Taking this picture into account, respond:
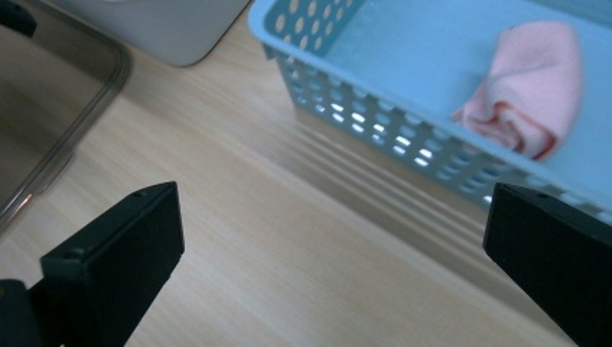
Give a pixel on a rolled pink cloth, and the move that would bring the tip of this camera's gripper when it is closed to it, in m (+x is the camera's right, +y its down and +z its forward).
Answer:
(531,90), offset (0.108, -0.049, 0.049)

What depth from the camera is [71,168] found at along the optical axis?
24.8 cm

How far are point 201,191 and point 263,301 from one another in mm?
89

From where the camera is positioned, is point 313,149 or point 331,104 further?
point 313,149

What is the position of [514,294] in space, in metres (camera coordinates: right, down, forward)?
(0.125, 0.072, 0.186)

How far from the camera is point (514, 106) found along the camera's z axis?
155mm

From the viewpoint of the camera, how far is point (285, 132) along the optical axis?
0.772 feet

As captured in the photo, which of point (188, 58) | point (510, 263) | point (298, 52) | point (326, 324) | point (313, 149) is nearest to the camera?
point (510, 263)

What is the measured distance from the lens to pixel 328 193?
0.218m

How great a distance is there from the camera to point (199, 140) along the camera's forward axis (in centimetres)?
24.2

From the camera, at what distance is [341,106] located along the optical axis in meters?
0.189

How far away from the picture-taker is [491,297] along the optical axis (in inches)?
7.36

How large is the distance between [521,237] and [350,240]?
0.445ft

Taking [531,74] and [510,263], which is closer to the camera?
[510,263]

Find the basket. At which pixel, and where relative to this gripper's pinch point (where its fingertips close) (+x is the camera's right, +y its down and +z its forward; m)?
[374, 109], offset (0.028, -0.040, 0.055)

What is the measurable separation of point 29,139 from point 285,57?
23.9 centimetres

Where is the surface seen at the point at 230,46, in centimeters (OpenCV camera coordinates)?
(-6.4, -10.7, 26.5)

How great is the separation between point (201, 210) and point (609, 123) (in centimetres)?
28.4

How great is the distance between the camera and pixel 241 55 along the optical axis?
26.1cm
